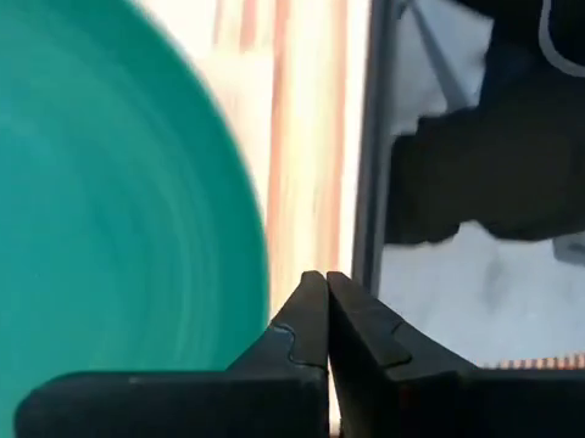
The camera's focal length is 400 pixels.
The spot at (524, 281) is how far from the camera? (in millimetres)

1318

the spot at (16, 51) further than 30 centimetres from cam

No.

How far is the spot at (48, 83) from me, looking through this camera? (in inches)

5.7

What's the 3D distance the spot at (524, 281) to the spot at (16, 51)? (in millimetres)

1493

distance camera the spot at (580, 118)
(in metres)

0.480

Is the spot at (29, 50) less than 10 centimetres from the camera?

No.

